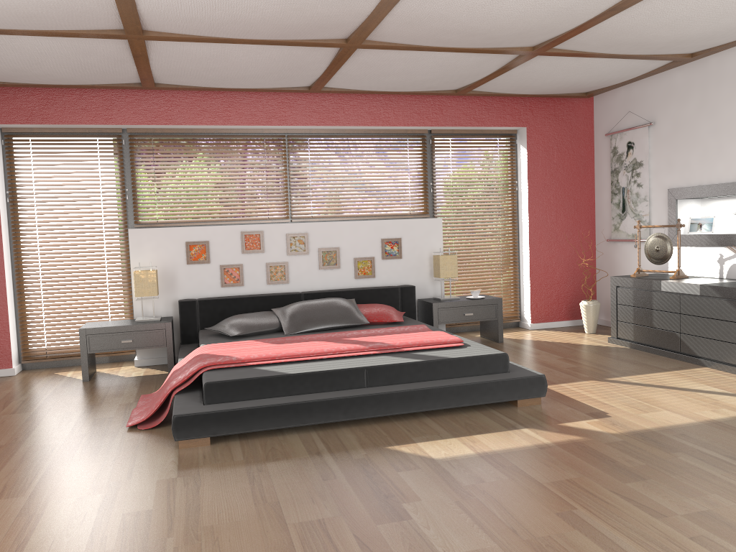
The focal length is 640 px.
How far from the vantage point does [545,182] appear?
21.8 ft

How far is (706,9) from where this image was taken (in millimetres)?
3818

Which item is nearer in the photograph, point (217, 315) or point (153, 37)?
point (153, 37)

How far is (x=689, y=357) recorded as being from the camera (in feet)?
15.9

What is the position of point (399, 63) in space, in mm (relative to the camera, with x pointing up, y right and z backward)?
(1595, 235, -4787)

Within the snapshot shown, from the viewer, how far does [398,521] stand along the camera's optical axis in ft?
7.91

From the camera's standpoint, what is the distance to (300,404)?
3477mm

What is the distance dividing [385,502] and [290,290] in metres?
3.49

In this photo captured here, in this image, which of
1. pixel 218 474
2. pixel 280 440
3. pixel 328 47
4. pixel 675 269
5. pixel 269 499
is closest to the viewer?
pixel 269 499

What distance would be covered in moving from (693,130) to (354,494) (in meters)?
4.51

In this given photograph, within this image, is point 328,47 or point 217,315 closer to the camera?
point 328,47

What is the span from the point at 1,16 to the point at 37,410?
2.44m

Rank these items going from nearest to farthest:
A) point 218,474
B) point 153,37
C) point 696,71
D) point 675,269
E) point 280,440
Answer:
point 218,474 < point 280,440 < point 153,37 < point 696,71 < point 675,269

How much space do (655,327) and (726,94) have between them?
194 cm

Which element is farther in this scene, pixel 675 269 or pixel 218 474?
pixel 675 269

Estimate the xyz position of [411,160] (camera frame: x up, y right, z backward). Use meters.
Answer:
(1.16, 0.44, -6.44)

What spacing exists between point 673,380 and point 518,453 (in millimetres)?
1869

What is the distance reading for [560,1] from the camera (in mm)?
3585

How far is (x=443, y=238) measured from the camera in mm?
6633

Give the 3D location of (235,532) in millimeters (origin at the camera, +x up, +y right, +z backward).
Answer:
(-955, -494, -2375)

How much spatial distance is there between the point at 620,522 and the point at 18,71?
183 inches

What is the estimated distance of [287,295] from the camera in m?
5.70

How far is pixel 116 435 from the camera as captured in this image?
11.9ft
